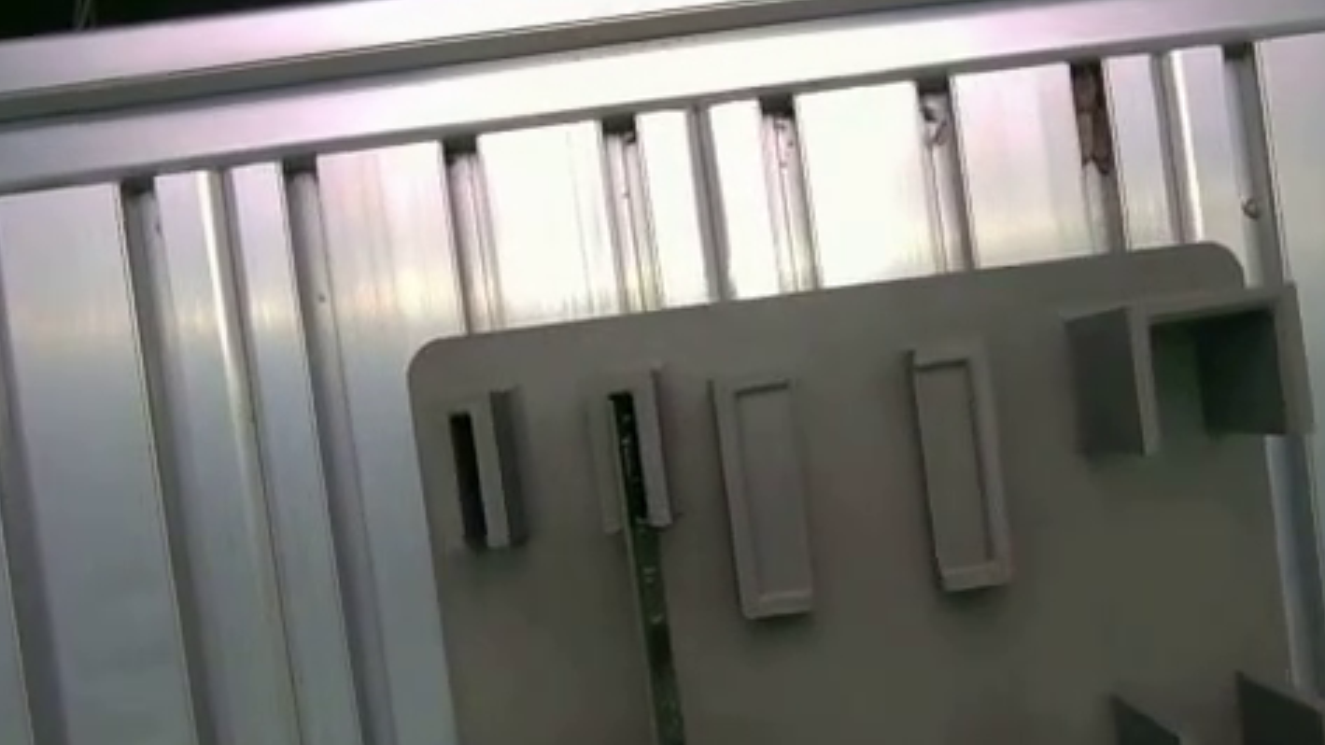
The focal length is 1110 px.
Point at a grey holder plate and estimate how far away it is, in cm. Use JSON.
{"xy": [923, 589], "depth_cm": 27.1}
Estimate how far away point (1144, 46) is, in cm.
28.2
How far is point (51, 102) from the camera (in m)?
0.273
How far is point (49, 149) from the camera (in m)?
0.270
